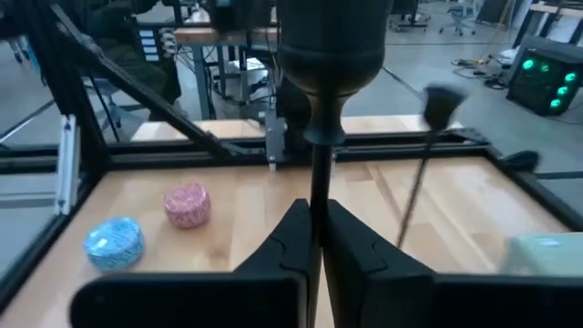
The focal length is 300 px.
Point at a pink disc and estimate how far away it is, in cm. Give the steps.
Position in the image: (187, 199)
Edge pixels: (166, 212), (209, 201)
Size in the image = sqrt((209 - 166)^2 + (212 - 201)^2) = 44 px
Real size: about 5.8 cm
Depth = focal length * real size / size in the image = 300 * 5.8 / 44 = 39.5 cm
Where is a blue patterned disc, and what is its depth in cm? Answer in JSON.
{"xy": [114, 240], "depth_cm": 34.7}
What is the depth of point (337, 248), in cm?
7.7
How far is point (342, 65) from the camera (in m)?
0.072
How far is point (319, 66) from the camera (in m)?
0.072
